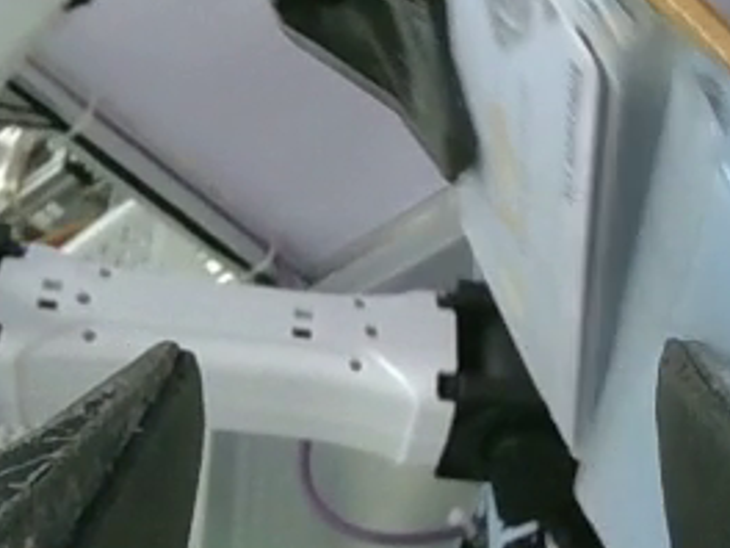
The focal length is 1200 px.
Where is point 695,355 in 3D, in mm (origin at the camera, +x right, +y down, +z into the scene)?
(38, 9, 134)

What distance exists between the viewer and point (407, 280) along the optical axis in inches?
33.31

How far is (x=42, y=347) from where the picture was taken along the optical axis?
490 mm

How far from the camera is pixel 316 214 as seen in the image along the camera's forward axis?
894mm

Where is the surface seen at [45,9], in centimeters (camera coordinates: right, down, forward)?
(-9.7, -8.1, 37.0)

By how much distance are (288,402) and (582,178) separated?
36.2 centimetres

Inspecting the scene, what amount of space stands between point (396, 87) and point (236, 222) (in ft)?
2.222

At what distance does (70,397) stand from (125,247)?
0.465m

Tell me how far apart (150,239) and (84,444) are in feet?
2.706

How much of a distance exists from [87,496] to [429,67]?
4.66 inches

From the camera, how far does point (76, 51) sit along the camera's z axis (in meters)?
0.794

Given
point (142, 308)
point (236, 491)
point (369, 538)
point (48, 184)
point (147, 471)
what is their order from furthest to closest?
point (48, 184) → point (236, 491) → point (369, 538) → point (142, 308) → point (147, 471)

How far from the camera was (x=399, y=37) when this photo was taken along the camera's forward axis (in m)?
0.213

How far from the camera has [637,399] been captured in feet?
0.563

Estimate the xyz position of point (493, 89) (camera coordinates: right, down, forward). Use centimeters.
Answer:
(2.0, -2.8, 18.2)

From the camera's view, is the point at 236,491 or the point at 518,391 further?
the point at 236,491

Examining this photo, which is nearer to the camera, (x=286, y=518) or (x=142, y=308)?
(x=142, y=308)

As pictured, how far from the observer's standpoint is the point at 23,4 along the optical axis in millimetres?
367

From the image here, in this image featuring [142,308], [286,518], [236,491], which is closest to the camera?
[142,308]

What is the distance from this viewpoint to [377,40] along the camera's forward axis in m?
0.231

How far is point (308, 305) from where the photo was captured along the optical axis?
516 mm

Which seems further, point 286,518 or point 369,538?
point 286,518

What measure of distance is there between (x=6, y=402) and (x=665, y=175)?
0.406 m
